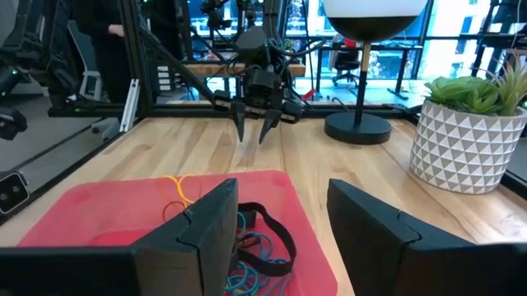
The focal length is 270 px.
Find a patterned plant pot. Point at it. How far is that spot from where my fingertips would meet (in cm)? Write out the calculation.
Where the fingertips would meet: at (288, 193), depth ≈ 10.9 cm
Patterned plant pot: at (465, 142), depth ≈ 37.6 cm
Ahead = object depth - fingertip depth = 37.6 - 10.9 = 26.7 cm
Right of the fingertips ≈ 27.9 cm
Down from the fingertips ≈ -2.5 cm
Total distance = √(ahead² + right² + down²) = √(26.7² + 27.9² + (-2.5)²) = 38.7 cm
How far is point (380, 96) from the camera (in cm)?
408.7
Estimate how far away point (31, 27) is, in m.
0.667
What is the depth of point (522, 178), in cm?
41.1
